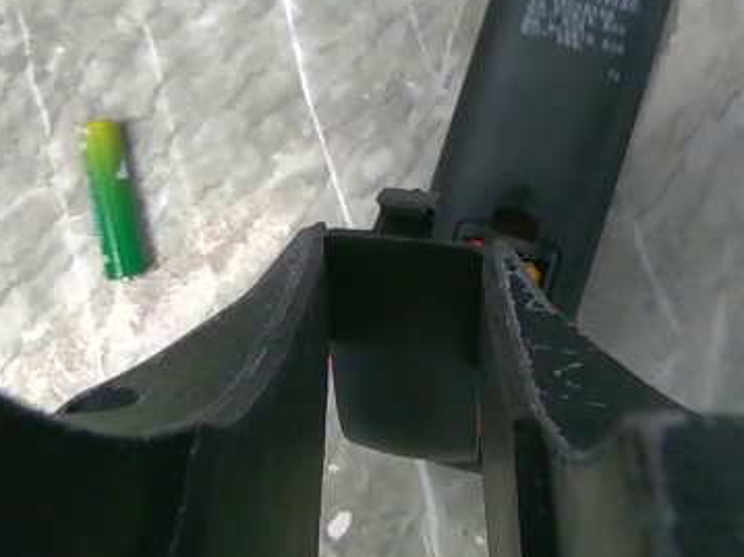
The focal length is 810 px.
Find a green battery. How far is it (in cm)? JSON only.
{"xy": [112, 191], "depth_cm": 21.7}
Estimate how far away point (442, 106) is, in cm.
22.5
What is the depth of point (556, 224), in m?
0.207
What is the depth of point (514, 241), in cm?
20.2
